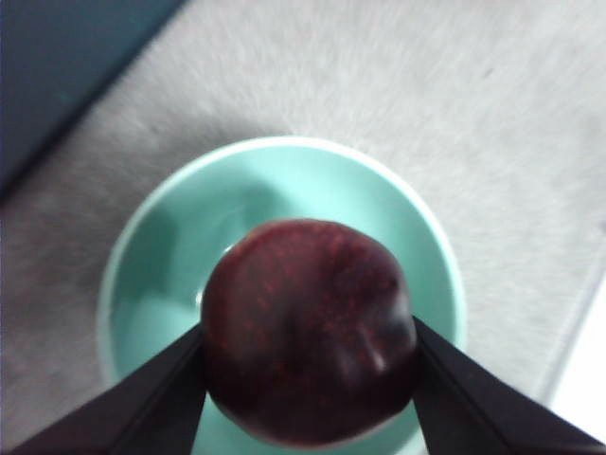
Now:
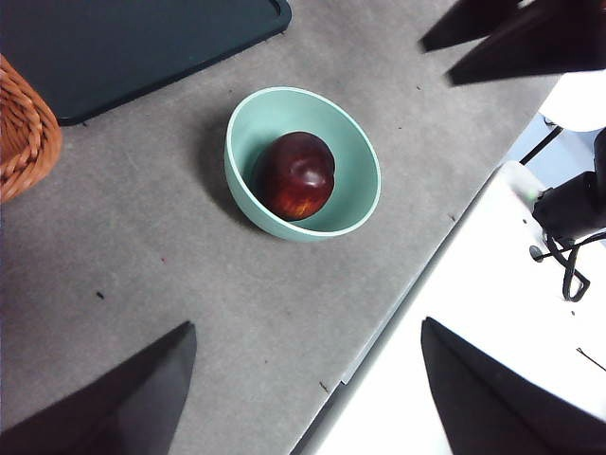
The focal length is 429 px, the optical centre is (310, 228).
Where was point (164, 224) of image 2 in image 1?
hidden
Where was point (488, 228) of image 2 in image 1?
out of view
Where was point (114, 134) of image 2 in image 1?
out of view
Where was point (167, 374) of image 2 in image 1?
on the gripper
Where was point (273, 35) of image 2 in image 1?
out of view
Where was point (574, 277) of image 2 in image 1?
out of view
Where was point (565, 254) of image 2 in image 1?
out of view
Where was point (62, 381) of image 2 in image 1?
out of view
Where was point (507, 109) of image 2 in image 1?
out of view
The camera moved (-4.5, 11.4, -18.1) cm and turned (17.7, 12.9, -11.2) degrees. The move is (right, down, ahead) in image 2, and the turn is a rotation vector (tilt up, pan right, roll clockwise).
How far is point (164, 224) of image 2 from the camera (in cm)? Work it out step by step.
Match in image 1: hidden, so can't triangulate
Depth by eye ≈ 29.8 cm
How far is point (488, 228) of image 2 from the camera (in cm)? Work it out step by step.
Match in image 1: out of view, so can't triangulate
Depth by eye ≈ 44.3 cm
